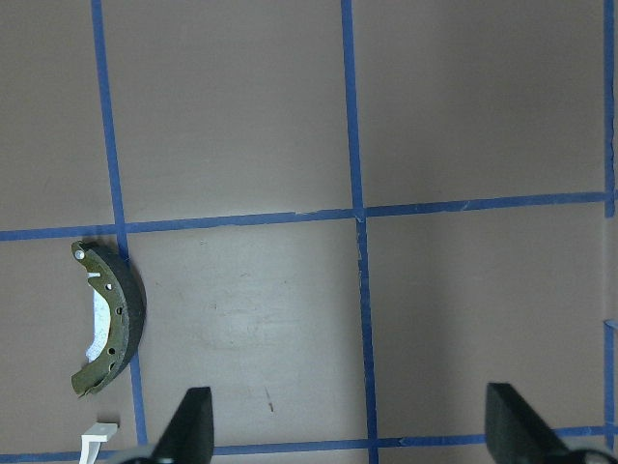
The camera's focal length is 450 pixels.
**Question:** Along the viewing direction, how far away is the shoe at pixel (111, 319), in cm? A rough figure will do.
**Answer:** Close to 45 cm.

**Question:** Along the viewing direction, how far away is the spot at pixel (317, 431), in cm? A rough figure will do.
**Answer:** Close to 48 cm.

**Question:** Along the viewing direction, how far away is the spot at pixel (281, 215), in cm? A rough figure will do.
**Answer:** Close to 45 cm.

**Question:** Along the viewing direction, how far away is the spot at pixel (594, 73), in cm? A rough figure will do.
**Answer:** Close to 42 cm.

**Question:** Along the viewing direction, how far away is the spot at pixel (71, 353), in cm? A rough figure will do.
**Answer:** Close to 48 cm.

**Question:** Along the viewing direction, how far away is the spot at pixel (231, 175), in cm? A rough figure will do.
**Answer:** Close to 45 cm.

